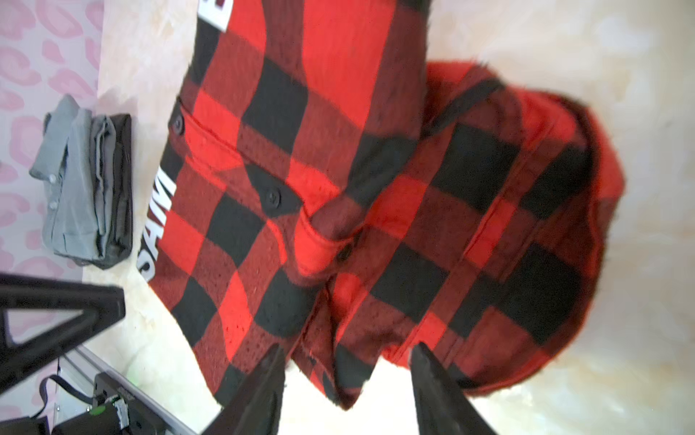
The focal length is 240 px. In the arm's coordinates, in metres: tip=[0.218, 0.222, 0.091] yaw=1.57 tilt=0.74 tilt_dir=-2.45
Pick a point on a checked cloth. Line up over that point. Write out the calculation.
Checked cloth: pixel (363, 138)
Going straight down, the gripper lands at: (398, 309)
Offset right in the picture: about 0.004 m
Offset up in the picture: about 0.084 m
Picture right, in the arm's axes = (cos(yaw), sin(yaw)) = (cos(1.57), sin(1.57)) = (0.001, 1.000)
Picture up, in the arm's axes = (-sin(yaw), cos(yaw)) = (-1.000, 0.001)
Move = offset right * picture right + offset up * picture up = 0.004 * (0.001, 1.000) + 0.084 * (-1.000, 0.001) = (-0.084, 0.004) m
New position = tip + move = (0.218, 0.222) + (-0.084, 0.004) = (0.134, 0.226) m
Distance to move = sqrt((-0.084)^2 + 0.004^2) = 0.084 m
Lined up already (within 0.02 m)? 0.084 >= 0.02, so no
